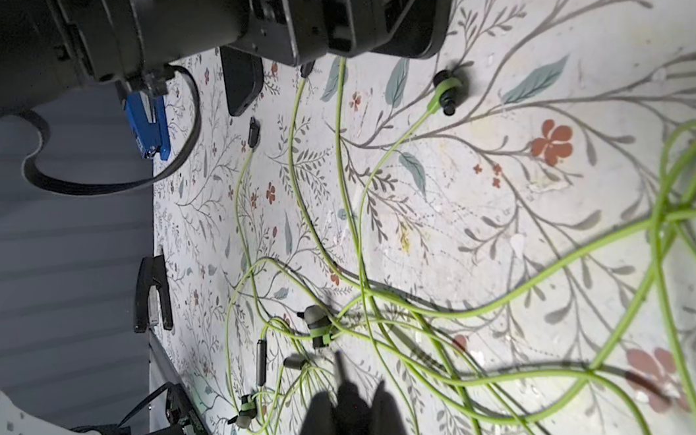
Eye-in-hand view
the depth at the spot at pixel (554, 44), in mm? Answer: 152 mm
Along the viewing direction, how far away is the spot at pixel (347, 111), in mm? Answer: 263 mm
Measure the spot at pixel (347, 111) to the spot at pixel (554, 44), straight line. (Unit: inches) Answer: 5.3 in
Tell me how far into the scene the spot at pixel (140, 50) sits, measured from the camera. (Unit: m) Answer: 0.136 m
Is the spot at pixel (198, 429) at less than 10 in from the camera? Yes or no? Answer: no
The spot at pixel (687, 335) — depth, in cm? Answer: 12.9 cm
